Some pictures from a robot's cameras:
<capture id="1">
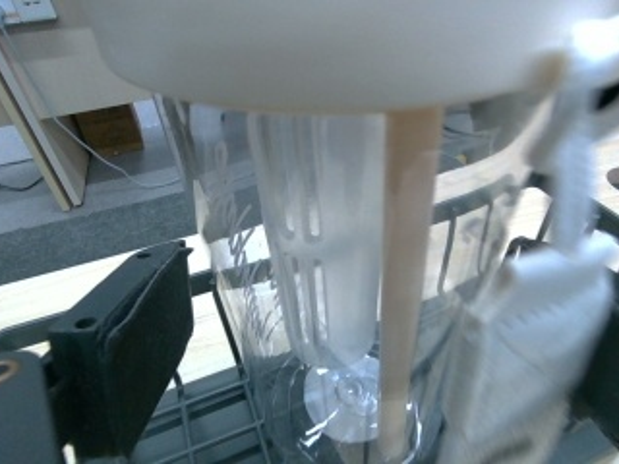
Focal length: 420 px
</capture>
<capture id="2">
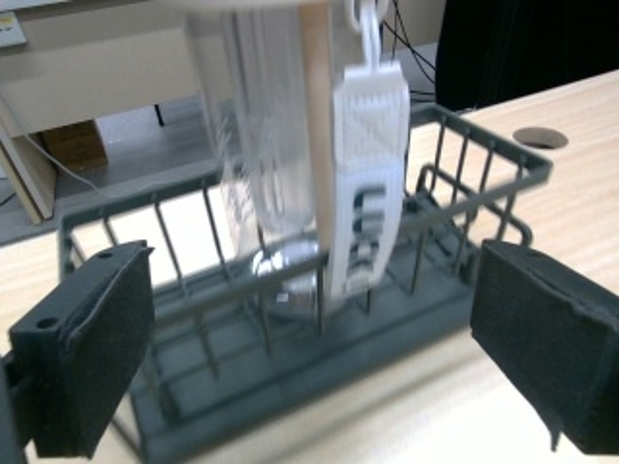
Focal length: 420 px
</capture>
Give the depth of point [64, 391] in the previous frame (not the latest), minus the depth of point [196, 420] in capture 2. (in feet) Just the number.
-0.5
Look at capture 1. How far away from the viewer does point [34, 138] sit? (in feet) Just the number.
4.4
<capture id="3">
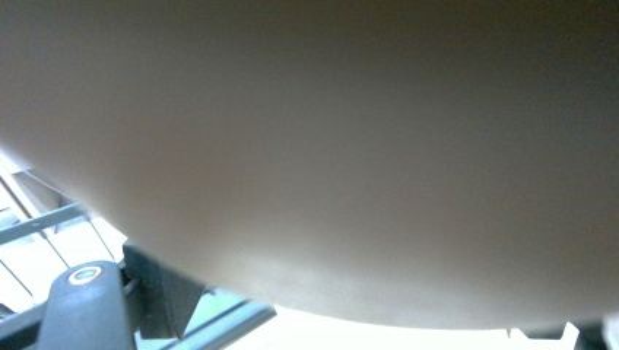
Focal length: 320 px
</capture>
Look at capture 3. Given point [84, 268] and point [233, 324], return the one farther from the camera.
point [233, 324]
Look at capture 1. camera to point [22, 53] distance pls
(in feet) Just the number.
3.9
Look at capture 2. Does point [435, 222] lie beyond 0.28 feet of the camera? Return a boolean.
True
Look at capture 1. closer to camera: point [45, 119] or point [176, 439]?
point [176, 439]
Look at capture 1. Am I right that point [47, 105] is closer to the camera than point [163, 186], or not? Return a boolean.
True
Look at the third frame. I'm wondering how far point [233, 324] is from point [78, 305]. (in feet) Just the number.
0.6
